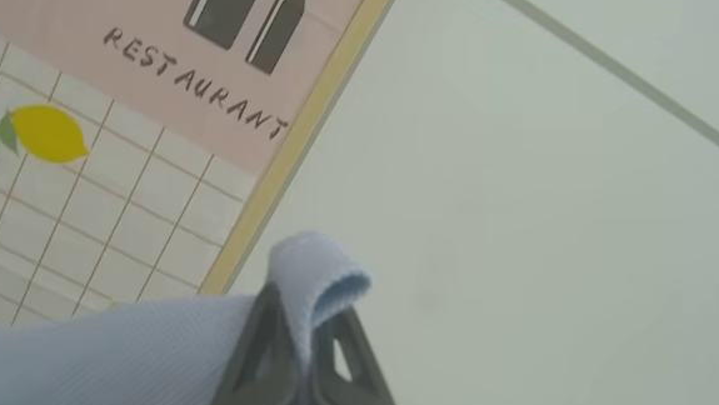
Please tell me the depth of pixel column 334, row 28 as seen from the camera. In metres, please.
0.541 meters
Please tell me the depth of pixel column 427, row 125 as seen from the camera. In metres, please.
0.737 meters
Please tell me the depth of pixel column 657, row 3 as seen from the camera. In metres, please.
0.721 meters
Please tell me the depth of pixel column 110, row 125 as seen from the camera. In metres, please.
0.535 meters
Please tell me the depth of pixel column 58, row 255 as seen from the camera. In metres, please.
0.561 meters
